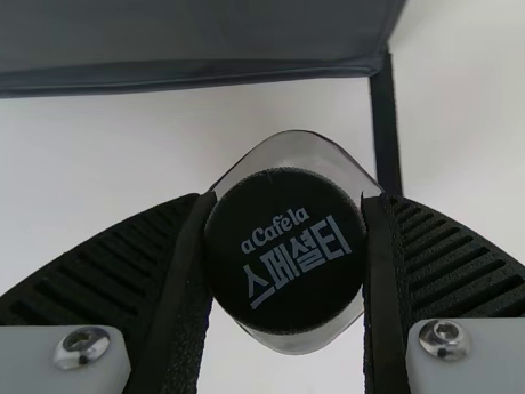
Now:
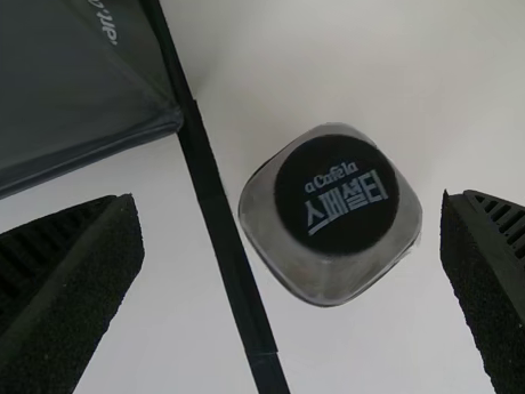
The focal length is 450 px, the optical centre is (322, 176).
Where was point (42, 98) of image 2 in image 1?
[322, 6]
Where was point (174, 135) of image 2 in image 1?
[366, 78]
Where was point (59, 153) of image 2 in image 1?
[273, 61]
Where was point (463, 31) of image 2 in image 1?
out of view
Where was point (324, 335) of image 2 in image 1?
hidden
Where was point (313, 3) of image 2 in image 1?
[516, 0]
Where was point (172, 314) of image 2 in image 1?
hidden
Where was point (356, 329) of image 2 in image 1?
hidden
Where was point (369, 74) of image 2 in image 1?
out of view
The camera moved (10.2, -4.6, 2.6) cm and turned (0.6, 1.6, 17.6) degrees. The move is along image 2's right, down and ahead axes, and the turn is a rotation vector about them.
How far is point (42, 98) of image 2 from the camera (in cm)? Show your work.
Match in image 1: (322, 6)
Lens distortion: small
With the camera's turn undone = (322, 6) rotated by (-0.6, -1.6, -17.6) degrees = (259, 21)
Parallax in x = 259 - 42 = 217 px
Pixels from centre = 259 - 322 = -63 px
Depth = (focal length · move right - pixels from centre · move ahead) / parallax = (450 · 10.2 - (-63) · 2.6) / 217 = (4590 - (-163.8)) / 217 = 4753.8 / 217 = 21.9 cm
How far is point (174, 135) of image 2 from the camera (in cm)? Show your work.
Match in image 1: (366, 78)
Lens distortion: small
With the camera's turn undone = (366, 78) rotated by (-0.6, -1.6, -17.6) degrees = (323, 76)
Parallax in x = 323 - 174 = 149 px
Pixels from centre = 323 - 322 = 1 px
Depth = (focal length · move right - pixels from centre · move ahead) / parallax = (450 · 10.2 - 1 · 2.6) / 149 = (4590 - 2.6) / 149 = 4587.4 / 149 = 30.8 cm
